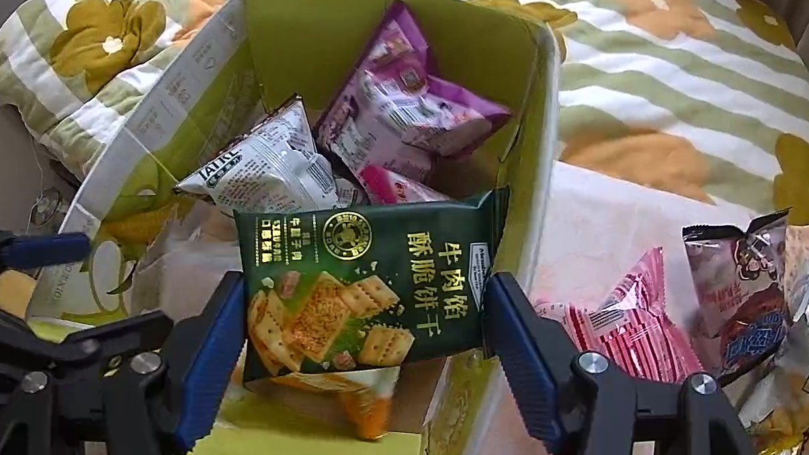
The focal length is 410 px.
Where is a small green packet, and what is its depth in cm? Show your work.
Pixel: (355, 287)
Endpoints: (368, 205), (383, 366)
Span in the image = √((383 − 368)² + (366 − 205)²) = 162 px
Physical span ≈ 4.5 cm
Distance from the camera = focal length × physical span / span in the image = 410 × 4.5 / 162 = 11.4 cm
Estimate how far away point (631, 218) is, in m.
0.29
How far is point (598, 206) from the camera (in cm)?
30.4
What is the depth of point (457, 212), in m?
0.12
